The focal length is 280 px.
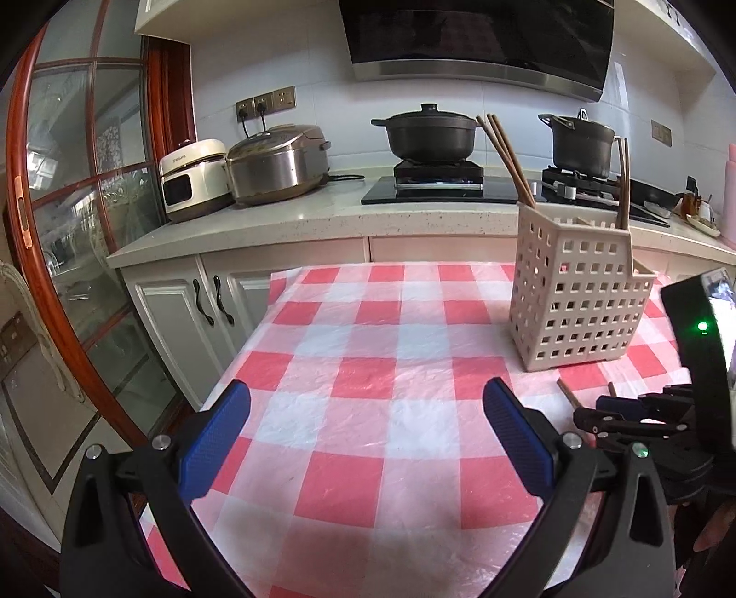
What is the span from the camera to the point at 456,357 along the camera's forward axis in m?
0.276

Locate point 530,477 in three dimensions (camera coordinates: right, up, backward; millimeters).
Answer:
(51, -54, -65)

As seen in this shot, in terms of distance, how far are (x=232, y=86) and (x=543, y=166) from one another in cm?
126.5

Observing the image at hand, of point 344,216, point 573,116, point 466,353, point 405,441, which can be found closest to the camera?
point 405,441

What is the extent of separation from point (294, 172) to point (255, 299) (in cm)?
33.8

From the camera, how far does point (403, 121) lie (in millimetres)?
554

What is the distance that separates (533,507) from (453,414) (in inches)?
4.16

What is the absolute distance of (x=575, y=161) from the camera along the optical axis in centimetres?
53.2

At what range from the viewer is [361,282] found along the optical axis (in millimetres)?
443

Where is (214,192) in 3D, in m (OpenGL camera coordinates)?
(-0.467, 0.338, -0.734)

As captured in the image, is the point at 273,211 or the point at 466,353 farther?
the point at 273,211

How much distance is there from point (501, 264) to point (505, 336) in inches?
8.26

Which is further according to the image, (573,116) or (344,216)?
(573,116)

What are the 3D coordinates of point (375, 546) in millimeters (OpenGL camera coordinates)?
(5, -152, -129)

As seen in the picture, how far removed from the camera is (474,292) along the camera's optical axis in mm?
385

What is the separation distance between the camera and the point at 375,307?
0.377 meters

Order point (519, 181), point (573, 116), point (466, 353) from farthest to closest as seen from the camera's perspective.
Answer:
1. point (573, 116)
2. point (466, 353)
3. point (519, 181)

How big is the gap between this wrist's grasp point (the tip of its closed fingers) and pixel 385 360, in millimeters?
157

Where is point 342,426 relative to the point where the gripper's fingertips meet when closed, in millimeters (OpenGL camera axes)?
(-20, -67, -88)

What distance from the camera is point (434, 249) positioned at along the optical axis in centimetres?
47.1

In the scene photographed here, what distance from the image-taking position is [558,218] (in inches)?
9.13

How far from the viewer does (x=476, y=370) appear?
10.10 inches

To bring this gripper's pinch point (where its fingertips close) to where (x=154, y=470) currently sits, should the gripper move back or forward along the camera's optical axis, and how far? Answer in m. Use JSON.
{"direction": "back", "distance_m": 0.081}

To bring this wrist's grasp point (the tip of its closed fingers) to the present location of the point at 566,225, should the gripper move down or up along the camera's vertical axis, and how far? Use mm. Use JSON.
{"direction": "up", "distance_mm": 91}

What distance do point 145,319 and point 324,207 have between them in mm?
682

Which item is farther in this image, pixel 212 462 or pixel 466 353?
pixel 466 353

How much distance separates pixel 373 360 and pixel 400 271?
21.7 cm
